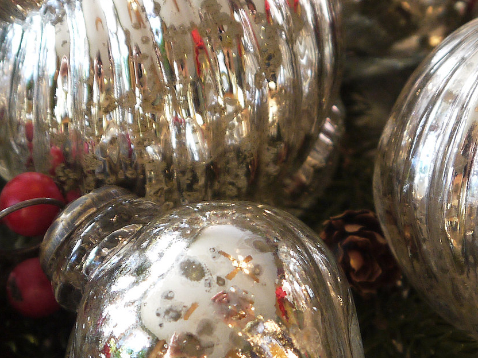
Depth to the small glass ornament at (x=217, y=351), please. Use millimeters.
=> Maybe 207 mm.
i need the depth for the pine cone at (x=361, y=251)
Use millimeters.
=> Its depth is about 266 mm.
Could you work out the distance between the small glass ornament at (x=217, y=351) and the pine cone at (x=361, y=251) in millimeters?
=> About 67 mm, straight-line.
